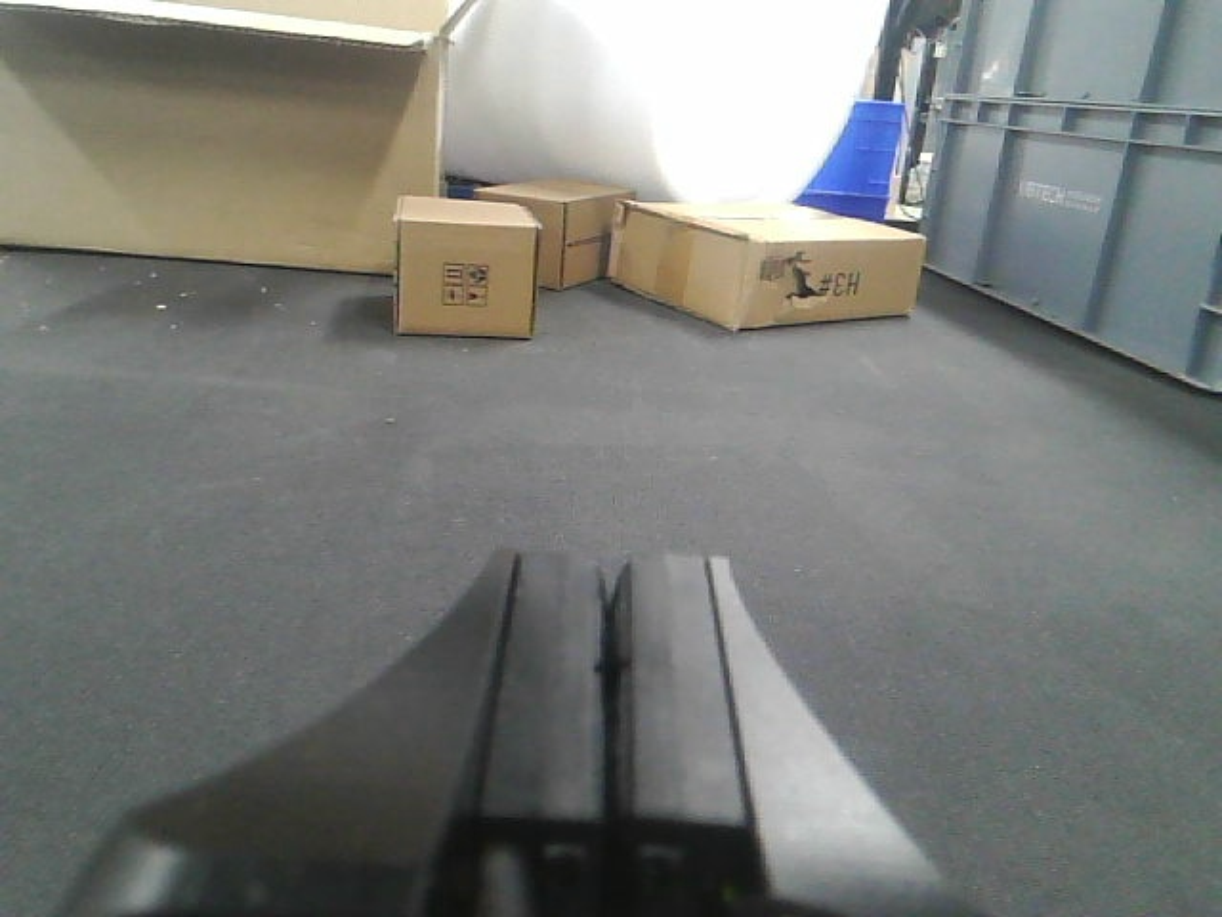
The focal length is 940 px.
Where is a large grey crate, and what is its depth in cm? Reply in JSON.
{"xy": [1075, 211], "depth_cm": 94.6}
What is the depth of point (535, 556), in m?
0.114
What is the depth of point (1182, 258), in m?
0.803
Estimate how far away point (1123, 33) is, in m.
0.887
